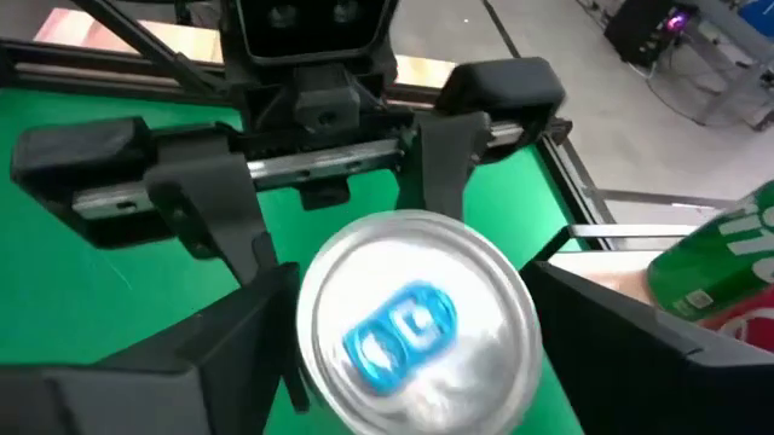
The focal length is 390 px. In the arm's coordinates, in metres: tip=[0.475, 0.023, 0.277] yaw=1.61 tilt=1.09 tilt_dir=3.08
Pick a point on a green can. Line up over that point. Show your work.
Green can: pixel (714, 270)
Where the gripper would land: (422, 281)
Offset right in the image ≈ 0.222 m
Offset up in the image ≈ 0.082 m
Image right, in the arm's axes = (cos(yaw), sin(yaw)) = (cos(1.61), sin(1.61)) = (-0.039, 0.999)
Image up, in the arm's axes = (-sin(yaw), cos(yaw)) = (-0.999, -0.039)
Move = offset right × image right + offset up × image up = 0.222 × (-0.039, 0.999) + 0.082 × (-0.999, -0.039) = (-0.091, 0.219) m
Goal = tip + move = (0.475, 0.023) + (-0.091, 0.219) = (0.384, 0.242) m
Length of the move = √((-0.091)² + 0.219²) = 0.237 m
Lined up before moving (within 0.02 m)? 0.237 ≥ 0.02, so no
